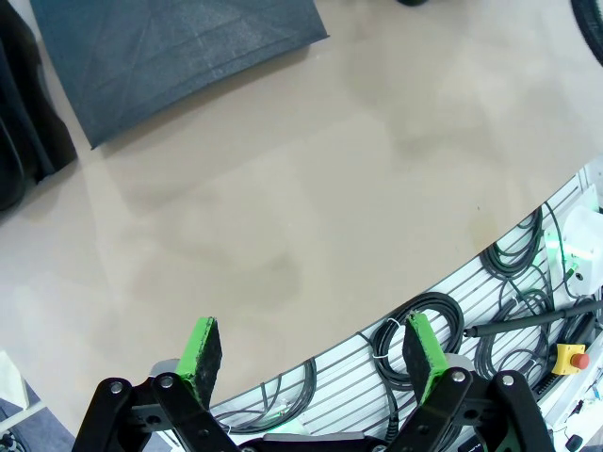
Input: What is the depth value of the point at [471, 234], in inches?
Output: 14.6 inches, roughly.
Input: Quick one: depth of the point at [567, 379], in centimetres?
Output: Estimated at 59.9 centimetres.
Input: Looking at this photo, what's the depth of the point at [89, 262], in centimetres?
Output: Its depth is about 29.6 centimetres.
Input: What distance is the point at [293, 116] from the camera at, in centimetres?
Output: Looks like 31.2 centimetres.
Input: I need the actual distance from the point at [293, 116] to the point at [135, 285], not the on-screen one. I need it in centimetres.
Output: Just about 22.7 centimetres.
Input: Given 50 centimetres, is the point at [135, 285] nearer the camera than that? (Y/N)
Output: Y.
